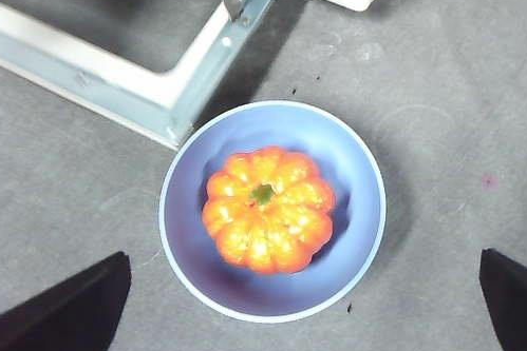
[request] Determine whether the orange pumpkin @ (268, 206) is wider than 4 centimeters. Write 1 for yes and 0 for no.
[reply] 1
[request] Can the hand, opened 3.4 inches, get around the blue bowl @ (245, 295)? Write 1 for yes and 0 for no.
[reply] 0
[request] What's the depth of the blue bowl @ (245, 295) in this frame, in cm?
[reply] I'd estimate 29.0 centimeters.
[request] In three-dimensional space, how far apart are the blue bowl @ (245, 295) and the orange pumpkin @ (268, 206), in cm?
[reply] I'd say 5.8 centimeters.
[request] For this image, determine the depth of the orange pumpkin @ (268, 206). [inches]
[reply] 11.1 inches from the camera.
